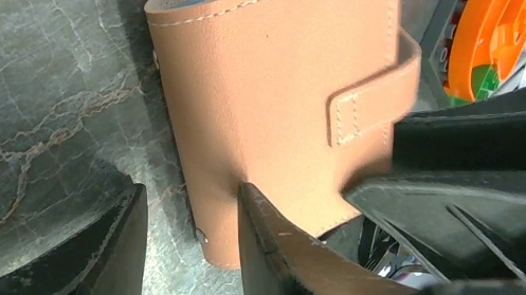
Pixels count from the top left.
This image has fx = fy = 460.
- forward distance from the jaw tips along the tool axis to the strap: 2.2 cm.
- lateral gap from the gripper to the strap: 5.9 cm right.
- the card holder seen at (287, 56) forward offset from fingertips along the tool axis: 1.8 cm.
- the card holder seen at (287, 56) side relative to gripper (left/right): Right.
